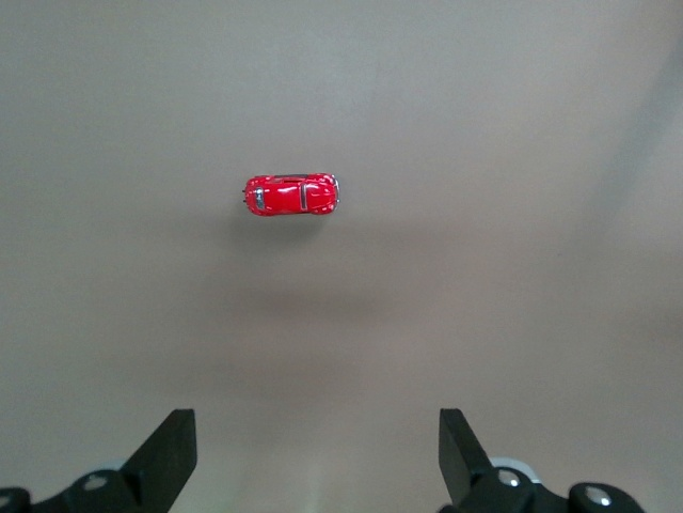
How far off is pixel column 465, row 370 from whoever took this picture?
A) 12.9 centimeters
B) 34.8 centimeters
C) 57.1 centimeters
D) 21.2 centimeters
C)
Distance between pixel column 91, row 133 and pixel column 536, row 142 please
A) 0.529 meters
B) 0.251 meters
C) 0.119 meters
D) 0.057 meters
A)
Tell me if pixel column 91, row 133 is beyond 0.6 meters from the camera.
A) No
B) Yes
A)
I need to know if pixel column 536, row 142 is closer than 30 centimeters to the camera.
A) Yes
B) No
B)
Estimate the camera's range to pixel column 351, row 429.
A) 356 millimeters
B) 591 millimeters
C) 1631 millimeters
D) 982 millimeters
B)
